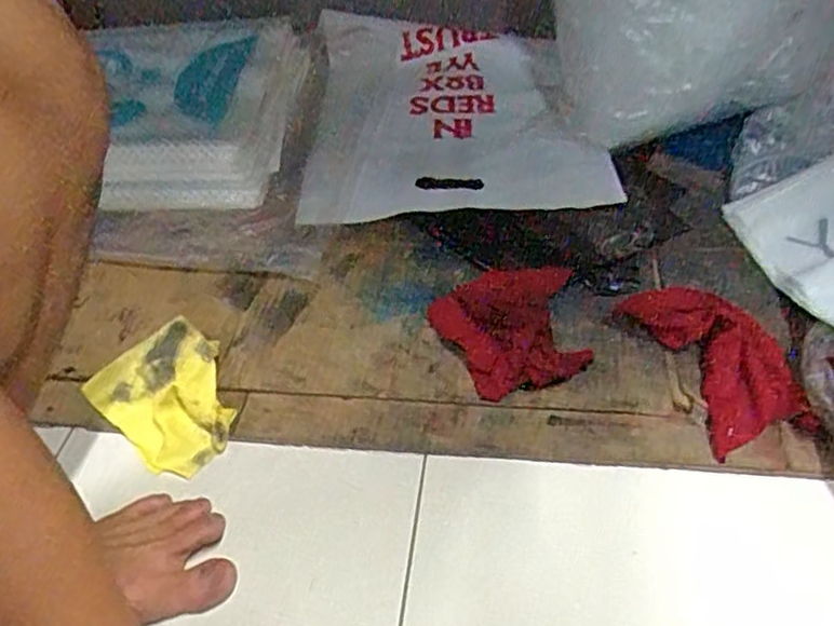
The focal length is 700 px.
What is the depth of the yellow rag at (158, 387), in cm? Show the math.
Endpoints: (134, 344), (221, 454)
Actual size ≈ 11.5 cm
Size in the image = √((221 - 134)² + (454 - 344)²) = 140 px
Distance = focal length × actual size / size in the image = 700 × 11.5 / 140 = 57.5 cm
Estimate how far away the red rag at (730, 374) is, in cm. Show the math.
Endpoints: (615, 308), (815, 429)
Actual size ≈ 18.8 cm
Size in the image = √((815 - 615)² + (429 - 308)²) = 234 px
Distance = focal length × actual size / size in the image = 700 × 18.8 / 234 = 56.2 cm
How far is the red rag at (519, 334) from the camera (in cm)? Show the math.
Endpoints: (426, 316), (571, 273)
Actual size ≈ 13.2 cm
Size in the image = √((571 - 426)² + (316 - 273)²) = 151 px
Distance = focal length × actual size / size in the image = 700 × 13.2 / 151 = 61.2 cm
